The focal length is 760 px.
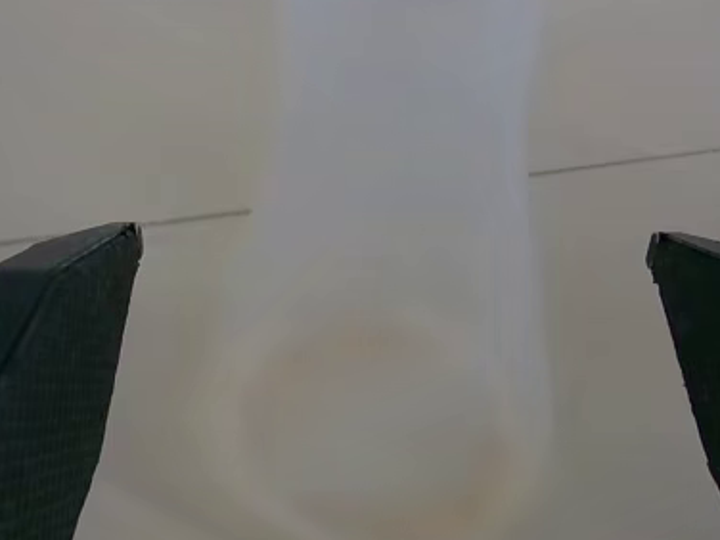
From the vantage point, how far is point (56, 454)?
0.071 meters

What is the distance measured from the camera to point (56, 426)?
71 millimetres

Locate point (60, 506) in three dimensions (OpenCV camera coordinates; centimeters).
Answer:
(-2.8, 2.2, 7.2)

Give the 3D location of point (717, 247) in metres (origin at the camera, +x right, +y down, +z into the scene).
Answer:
(0.043, -0.003, 0.091)

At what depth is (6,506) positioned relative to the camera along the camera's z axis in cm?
6.3

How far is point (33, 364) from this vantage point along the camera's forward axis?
2.59 inches

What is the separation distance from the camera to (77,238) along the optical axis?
0.287 feet

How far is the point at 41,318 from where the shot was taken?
0.067 m

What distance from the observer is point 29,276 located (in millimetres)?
71

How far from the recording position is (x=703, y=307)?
8.9cm
